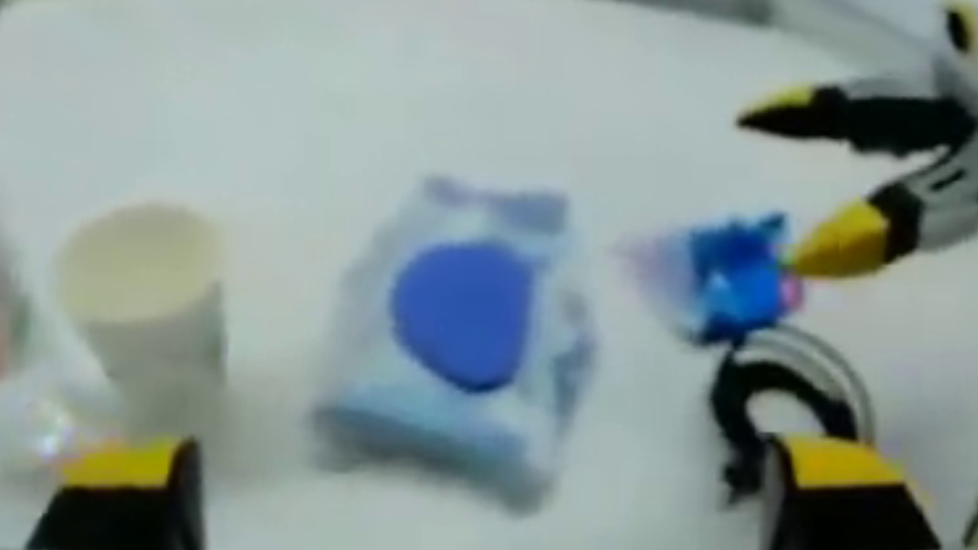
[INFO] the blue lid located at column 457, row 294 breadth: 75 mm
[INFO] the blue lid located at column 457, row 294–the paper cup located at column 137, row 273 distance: 170 mm
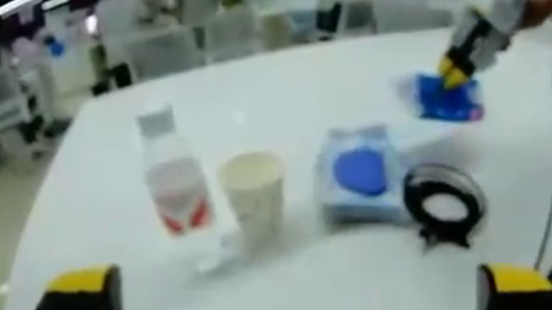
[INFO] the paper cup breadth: 55 mm
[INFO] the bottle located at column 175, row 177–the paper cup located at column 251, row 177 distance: 87 mm
